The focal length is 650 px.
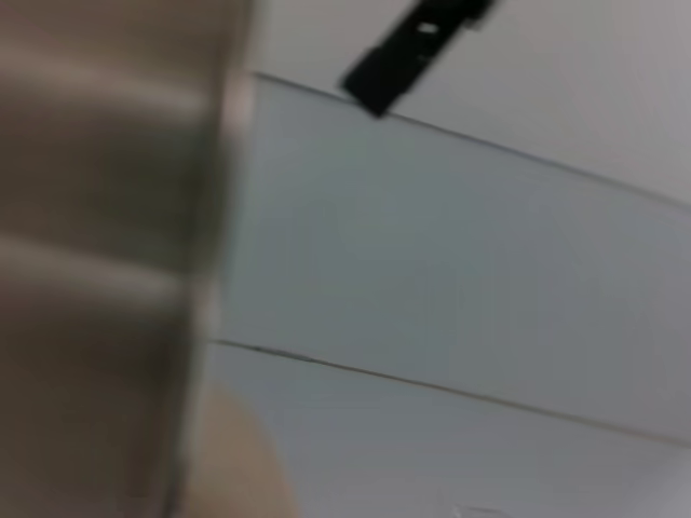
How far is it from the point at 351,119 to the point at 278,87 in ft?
0.315

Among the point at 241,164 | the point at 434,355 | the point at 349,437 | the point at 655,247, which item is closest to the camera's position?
the point at 349,437

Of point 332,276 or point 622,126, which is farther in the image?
point 622,126

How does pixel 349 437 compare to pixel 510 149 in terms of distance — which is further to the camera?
pixel 510 149

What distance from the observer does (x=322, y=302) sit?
60.1 centimetres

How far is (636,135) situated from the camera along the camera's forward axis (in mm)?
817

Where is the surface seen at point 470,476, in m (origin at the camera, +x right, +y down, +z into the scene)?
(0.095, 0.175, 0.533)

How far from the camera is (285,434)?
50.8 centimetres

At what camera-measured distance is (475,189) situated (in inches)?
30.29

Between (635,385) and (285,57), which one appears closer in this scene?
(635,385)

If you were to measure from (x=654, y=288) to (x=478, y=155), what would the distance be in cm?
25.4

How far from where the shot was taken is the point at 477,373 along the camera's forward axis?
0.601 meters

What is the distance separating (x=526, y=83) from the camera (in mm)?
774

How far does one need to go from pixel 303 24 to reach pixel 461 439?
0.478m

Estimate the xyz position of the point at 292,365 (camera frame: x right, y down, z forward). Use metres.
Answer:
(-0.051, 0.088, 0.549)

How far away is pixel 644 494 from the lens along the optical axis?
0.574 metres

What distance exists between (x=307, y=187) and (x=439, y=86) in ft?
0.717

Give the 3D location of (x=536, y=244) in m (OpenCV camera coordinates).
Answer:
(0.206, -0.018, 0.736)

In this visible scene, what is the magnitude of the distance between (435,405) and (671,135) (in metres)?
0.493

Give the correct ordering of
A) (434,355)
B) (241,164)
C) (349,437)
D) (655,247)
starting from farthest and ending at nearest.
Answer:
1. (655,247)
2. (241,164)
3. (434,355)
4. (349,437)

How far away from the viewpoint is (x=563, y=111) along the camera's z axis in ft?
2.622

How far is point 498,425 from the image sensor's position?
1.876ft

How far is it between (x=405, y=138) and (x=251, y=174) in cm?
21.1
